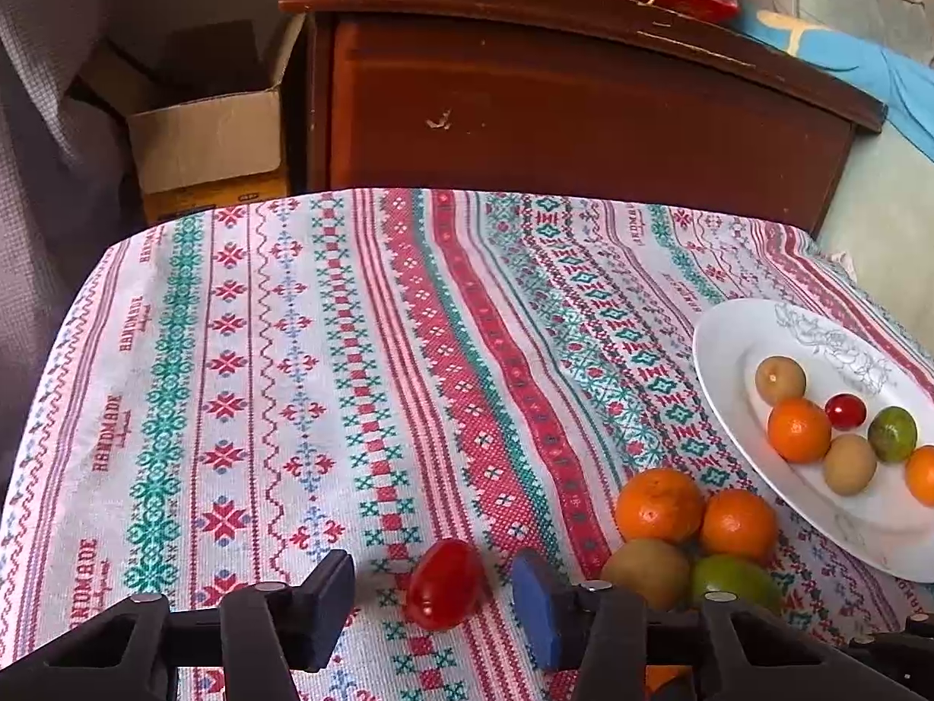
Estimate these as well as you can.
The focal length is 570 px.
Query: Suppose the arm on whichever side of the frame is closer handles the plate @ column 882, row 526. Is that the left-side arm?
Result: no
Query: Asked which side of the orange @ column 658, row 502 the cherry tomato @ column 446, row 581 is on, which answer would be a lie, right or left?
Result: right
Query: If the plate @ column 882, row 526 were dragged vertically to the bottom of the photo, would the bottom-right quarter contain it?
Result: yes
